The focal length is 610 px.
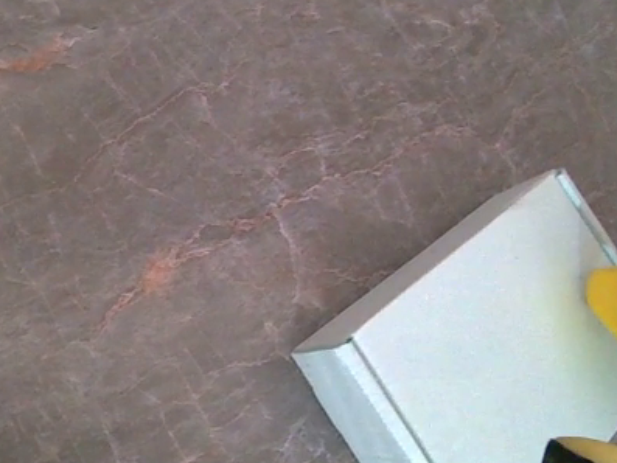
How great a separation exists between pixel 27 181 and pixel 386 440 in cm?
16.6

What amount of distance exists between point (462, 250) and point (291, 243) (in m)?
0.07

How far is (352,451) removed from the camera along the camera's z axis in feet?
0.84

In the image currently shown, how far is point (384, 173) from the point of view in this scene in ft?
1.01

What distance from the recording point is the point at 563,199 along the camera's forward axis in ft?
0.98

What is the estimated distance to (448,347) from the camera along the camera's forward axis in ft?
0.80

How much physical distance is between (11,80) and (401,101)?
7.50 inches

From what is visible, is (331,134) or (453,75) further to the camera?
(453,75)

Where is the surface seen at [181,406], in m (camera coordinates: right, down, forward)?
(-0.049, 0.067, 0.228)

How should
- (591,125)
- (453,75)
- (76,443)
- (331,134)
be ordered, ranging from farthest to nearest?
(591,125), (453,75), (331,134), (76,443)

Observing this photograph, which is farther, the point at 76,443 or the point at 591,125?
the point at 591,125

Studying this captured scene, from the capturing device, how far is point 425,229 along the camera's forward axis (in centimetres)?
30.9

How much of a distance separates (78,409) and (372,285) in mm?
140

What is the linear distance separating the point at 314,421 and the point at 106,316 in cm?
9.6

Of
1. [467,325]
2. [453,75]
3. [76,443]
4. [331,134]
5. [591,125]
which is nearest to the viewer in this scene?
[76,443]

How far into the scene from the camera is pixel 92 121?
241mm

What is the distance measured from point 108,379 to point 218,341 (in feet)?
0.15

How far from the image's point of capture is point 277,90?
29.0 centimetres

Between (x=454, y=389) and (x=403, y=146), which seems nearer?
(x=454, y=389)

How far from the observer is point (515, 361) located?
10.15 inches

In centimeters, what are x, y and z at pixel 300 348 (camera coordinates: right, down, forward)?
(-0.4, 4.8, 25.2)

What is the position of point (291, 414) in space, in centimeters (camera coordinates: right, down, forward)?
(-0.7, 7.5, 24.9)

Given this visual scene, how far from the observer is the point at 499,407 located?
248 mm
